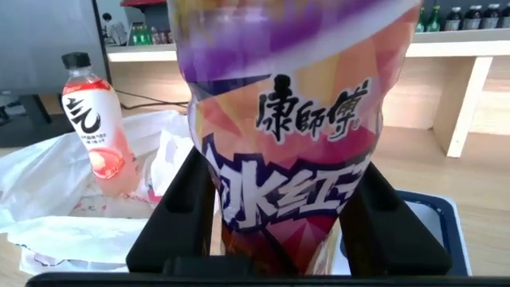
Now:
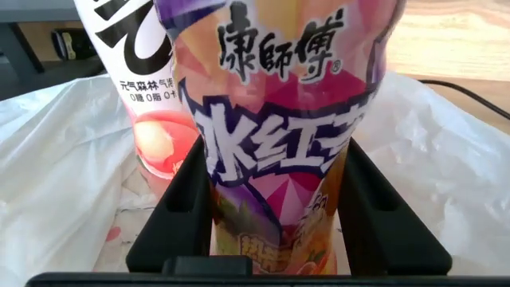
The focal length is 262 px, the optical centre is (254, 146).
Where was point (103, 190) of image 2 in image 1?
[77, 188]
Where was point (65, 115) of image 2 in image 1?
[60, 151]
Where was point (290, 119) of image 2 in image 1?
moved
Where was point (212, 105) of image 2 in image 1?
moved
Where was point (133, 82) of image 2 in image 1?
[85, 136]
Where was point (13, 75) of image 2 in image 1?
[33, 126]
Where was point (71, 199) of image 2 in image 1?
[60, 192]
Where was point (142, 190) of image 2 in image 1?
[97, 188]
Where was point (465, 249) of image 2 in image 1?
hidden
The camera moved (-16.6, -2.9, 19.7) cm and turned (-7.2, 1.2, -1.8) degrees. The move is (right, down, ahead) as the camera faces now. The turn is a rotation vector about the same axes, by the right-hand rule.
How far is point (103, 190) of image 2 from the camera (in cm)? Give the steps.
Match in image 1: (77, 188)
Lens distortion: small
Without the rotation = (77, 188) rotated by (7.2, -1.2, 1.8) degrees = (70, 149)
Shift in y = 149 - 190 = -41 px
Pixels from centre = 149 - 146 = 3 px
Depth = (focal length × move down - pixels from centre × move ahead) / shift = (262 × (-2.9) - 3 × 19.7) / (-41) = (-759.8 - 59.1) / (-41) = -818.9 / (-41) = 20.0 cm
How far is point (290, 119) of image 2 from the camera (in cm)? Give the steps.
Match in image 1: it moved, so can't triangulate
Depth ≈ 5.8 cm
